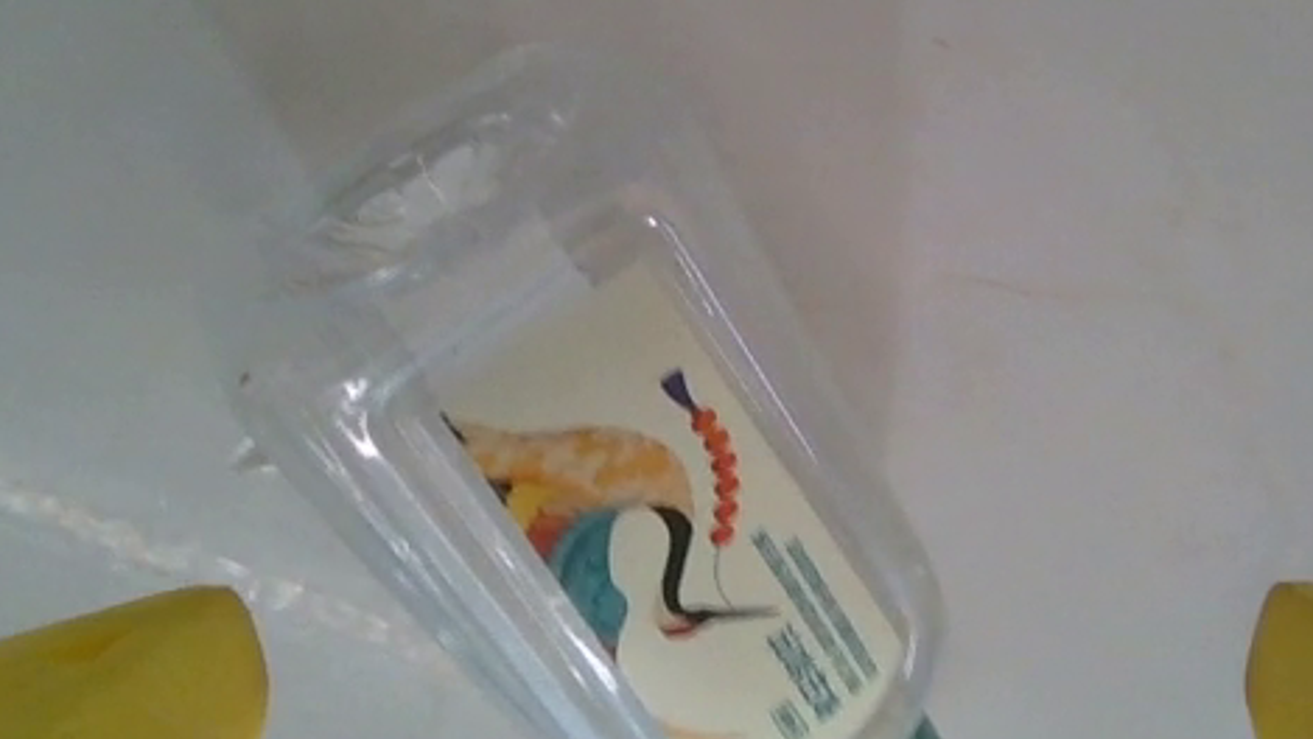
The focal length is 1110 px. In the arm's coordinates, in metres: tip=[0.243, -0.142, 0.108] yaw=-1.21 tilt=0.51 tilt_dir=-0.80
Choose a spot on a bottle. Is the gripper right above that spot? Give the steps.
Bottle: pixel (522, 356)
Where the gripper would land: (626, 495)
Error right in the picture ≈ -0.010 m
Error up in the picture ≈ 0.018 m
Picture right, in the arm's axes = (cos(yaw), sin(yaw)) = (cos(-1.21), sin(-1.21)) = (0.353, -0.936)
Picture up, in the arm's axes = (-sin(yaw), cos(yaw)) = (0.936, 0.353)
Move = error right * picture right + error up * picture up = -0.010 * (0.353, -0.936) + 0.018 * (0.936, 0.353) = (0.013, 0.016) m
Goal = tip + move = (0.243, -0.142) + (0.013, 0.016) = (0.256, -0.126) m
Distance to move = sqrt(0.013^2 + 0.016^2) = 0.021 m
Lined up (within 0.02 m)? 0.021 >= 0.02, so no
